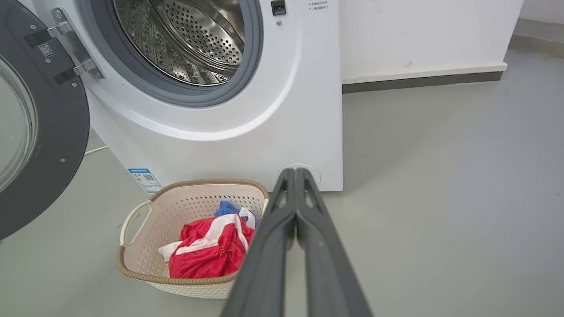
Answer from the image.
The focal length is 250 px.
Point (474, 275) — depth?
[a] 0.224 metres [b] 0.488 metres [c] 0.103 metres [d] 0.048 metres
b
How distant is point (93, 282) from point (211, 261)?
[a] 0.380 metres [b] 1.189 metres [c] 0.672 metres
a
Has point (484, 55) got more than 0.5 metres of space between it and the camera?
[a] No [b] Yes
b
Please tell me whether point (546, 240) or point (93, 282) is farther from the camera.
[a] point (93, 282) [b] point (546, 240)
a
